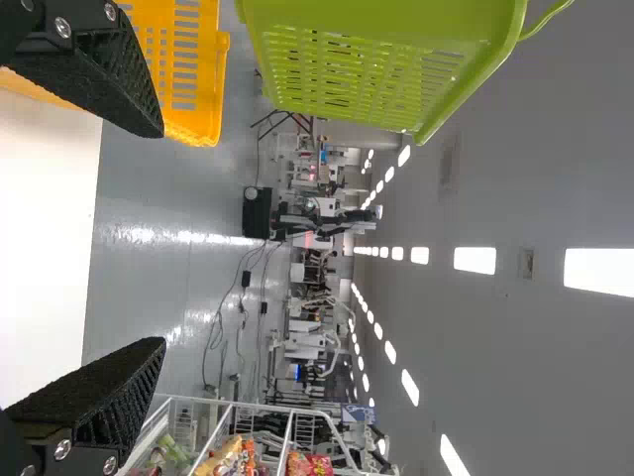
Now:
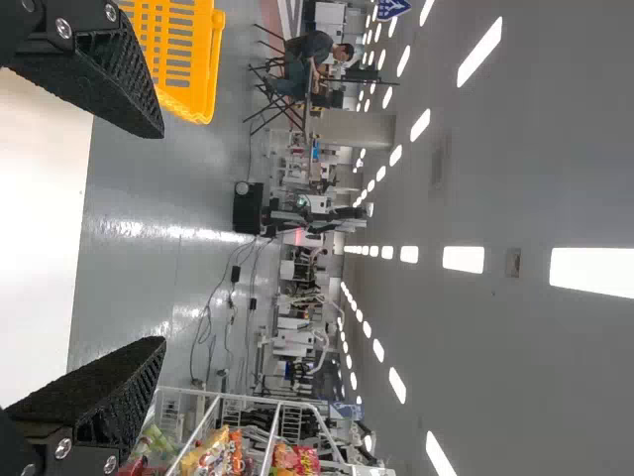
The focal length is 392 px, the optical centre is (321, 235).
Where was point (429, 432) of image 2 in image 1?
[443, 436]
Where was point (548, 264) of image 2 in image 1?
[562, 264]
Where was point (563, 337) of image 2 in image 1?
[578, 339]
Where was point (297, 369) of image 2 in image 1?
[309, 371]
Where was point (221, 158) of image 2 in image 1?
[229, 163]
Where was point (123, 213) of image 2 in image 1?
[134, 222]
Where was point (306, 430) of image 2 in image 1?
[319, 435]
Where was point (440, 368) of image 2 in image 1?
[453, 370]
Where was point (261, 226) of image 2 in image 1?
[270, 230]
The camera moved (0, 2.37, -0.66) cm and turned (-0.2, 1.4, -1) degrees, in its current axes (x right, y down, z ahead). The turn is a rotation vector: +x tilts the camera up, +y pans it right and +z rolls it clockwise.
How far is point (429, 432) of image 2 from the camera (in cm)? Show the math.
Match in image 1: (443, 436)
Lens distortion: small
Without the rotation = (443, 436) rotated by (0.2, -1.4, 1) degrees = (429, 435)
Disparity in y = 435 − 432 = 3 px, too small to triangulate
Estimated depth ≈ 508.4 cm
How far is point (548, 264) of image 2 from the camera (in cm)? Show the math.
Match in image 1: (562, 264)
Lens distortion: small
Without the rotation = (562, 264) rotated by (0.2, -1.4, 1) degrees = (548, 266)
Disparity in y = 266 − 264 = 2 px, too small to triangulate
Estimated depth ≈ 286.8 cm
